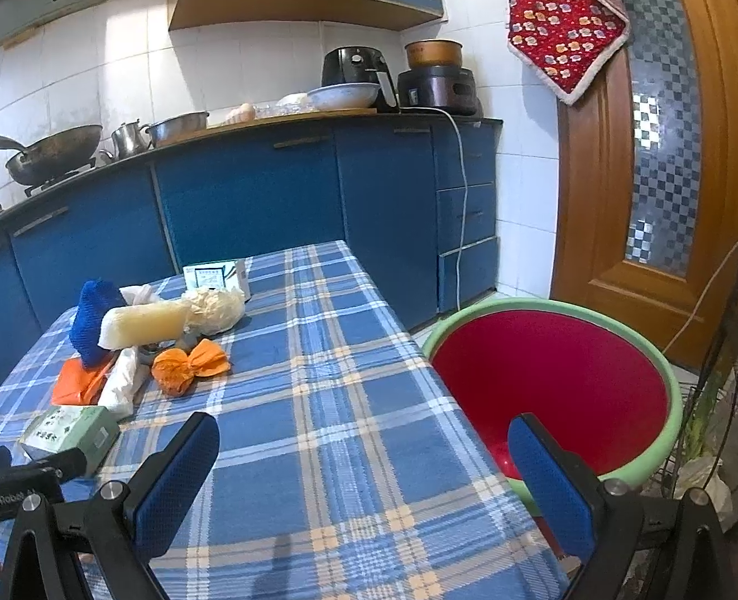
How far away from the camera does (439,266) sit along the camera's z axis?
4.071 feet

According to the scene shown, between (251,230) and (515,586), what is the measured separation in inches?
32.33

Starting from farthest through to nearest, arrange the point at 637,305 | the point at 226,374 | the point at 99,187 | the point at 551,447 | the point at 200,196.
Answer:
the point at 637,305 > the point at 200,196 > the point at 99,187 > the point at 226,374 > the point at 551,447

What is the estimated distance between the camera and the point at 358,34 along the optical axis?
4.052 feet

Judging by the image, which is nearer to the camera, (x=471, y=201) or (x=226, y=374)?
(x=226, y=374)

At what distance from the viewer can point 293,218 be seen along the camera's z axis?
84.1cm

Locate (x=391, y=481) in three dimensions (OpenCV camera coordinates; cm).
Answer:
(1.2, 9.4, 16.0)

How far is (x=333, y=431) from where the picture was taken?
7.76 inches

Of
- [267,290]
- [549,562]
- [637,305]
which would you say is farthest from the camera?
[637,305]

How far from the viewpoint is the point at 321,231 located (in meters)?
0.904

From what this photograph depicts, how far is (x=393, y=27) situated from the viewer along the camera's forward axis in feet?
4.152

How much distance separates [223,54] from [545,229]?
143.3cm

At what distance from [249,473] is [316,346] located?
130 millimetres

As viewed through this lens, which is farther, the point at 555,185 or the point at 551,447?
the point at 555,185

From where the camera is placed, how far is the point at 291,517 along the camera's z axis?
0.474ft

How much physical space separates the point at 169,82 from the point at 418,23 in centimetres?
112.8

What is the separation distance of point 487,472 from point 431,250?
3.550 ft

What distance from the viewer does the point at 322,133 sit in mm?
810

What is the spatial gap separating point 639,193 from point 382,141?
2.831 feet

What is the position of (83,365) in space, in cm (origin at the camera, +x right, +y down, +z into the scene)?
(-27.9, 6.0, 24.4)

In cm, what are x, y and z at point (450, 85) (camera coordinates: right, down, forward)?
(29.5, -78.6, 104.9)

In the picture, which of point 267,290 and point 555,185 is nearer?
point 267,290

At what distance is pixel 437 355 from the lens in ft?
1.046
